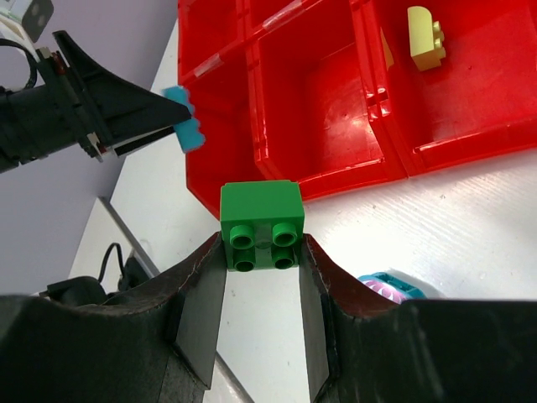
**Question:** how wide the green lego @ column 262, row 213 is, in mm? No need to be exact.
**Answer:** 32 mm

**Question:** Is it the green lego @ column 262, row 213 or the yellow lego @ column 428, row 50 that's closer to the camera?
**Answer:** the green lego

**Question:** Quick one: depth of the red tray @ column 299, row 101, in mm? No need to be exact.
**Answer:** 379 mm

